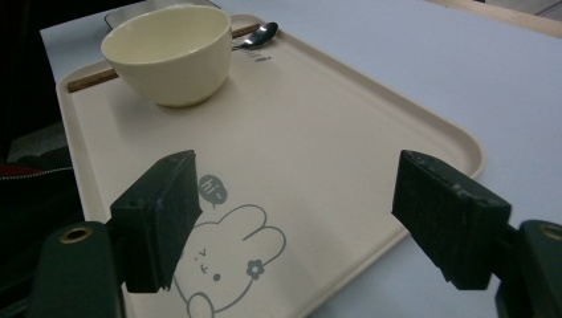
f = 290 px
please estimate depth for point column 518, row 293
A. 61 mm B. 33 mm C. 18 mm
A

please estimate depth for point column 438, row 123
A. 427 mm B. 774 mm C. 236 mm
C

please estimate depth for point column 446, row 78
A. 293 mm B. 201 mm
A

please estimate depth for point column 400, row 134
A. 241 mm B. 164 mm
A

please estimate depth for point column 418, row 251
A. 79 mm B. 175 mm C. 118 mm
B

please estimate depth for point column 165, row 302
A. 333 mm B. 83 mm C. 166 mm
C

